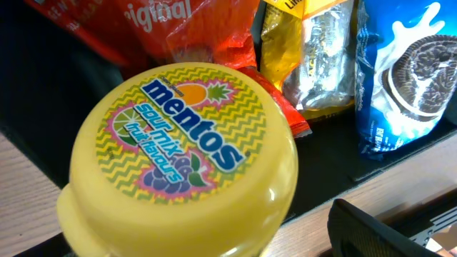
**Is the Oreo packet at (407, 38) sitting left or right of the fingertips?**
right

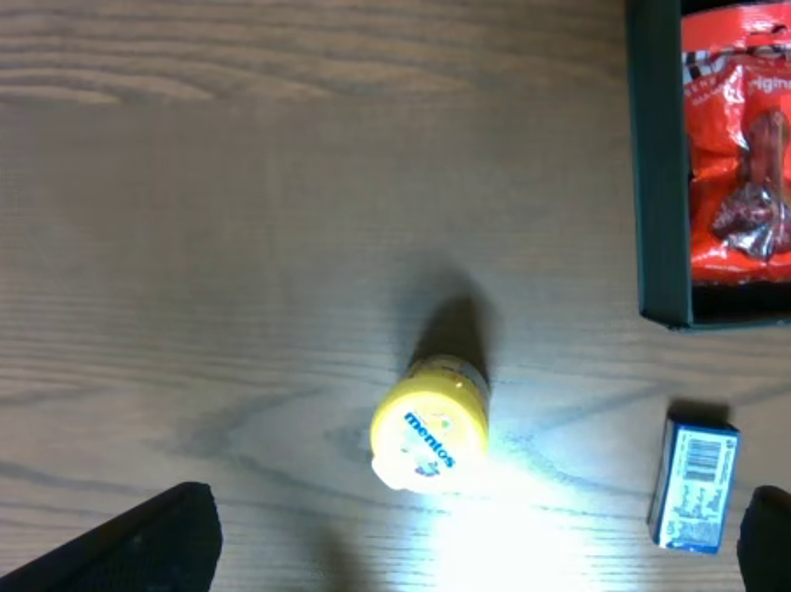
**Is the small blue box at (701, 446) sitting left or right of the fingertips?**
right

